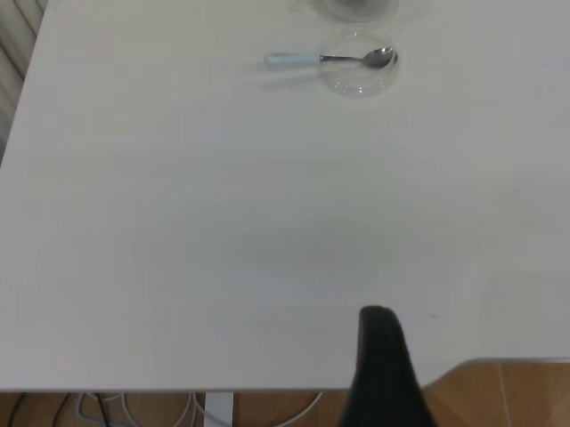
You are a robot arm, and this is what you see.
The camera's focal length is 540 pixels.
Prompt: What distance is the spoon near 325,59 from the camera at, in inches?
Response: That's 23.3 inches.

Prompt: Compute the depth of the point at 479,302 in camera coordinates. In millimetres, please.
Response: Approximately 469 millimetres.

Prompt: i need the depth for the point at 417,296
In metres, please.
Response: Its depth is about 0.472 metres.

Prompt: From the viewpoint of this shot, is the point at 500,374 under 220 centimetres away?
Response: yes

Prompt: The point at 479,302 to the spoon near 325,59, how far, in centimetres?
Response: Roughly 30.0 centimetres in a straight line.

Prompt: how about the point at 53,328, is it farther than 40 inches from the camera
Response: no

